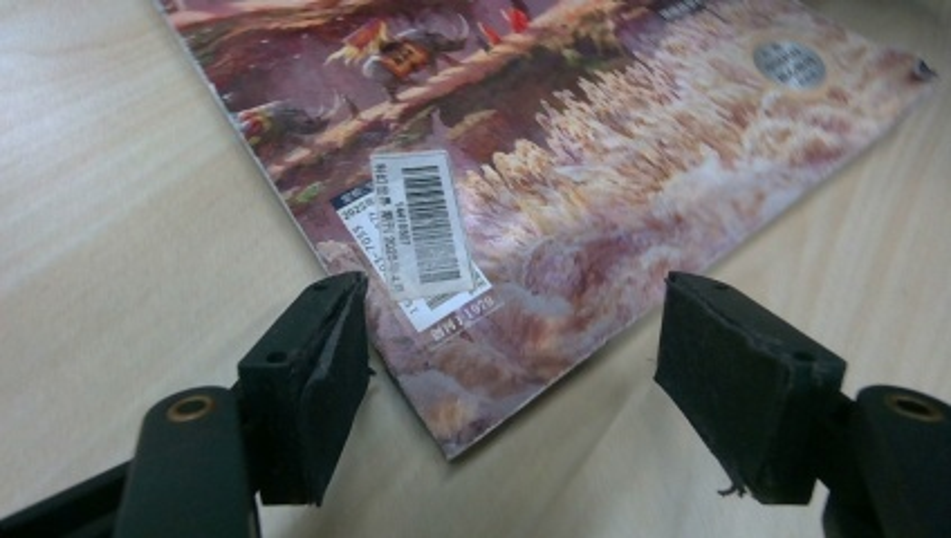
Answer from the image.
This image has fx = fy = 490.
If the camera pans right, does the cover located at (622,126) leave the frame later or earlier than whatever is at the centre right now?
later
To fix the centring error on the cover located at (622,126), should the camera be rotated right or left?
right
